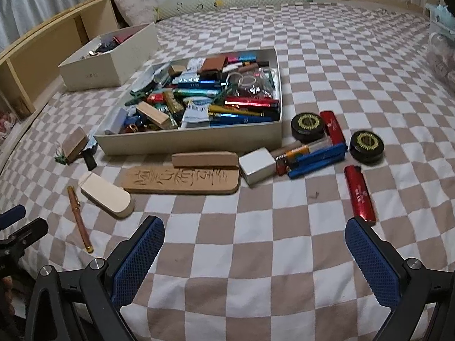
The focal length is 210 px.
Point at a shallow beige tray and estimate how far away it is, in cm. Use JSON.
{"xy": [191, 140], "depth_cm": 27.7}
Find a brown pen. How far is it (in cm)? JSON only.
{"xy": [79, 219], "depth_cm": 21.5}
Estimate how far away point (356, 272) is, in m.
0.160
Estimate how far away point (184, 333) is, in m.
0.136
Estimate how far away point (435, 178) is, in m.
0.214
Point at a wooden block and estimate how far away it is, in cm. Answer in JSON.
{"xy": [204, 159], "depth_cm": 26.6}
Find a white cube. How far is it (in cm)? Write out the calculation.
Position in the image: (257, 166)
Opposite edges: (241, 173), (274, 158)
Span in the image = √((274 − 241)² + (173 − 158)²) = 36 px
Physical span ≈ 4.2 cm
Distance from the camera = focal length × physical span ÷ span in the image = 210 × 4.2 ÷ 36 = 24.5 cm
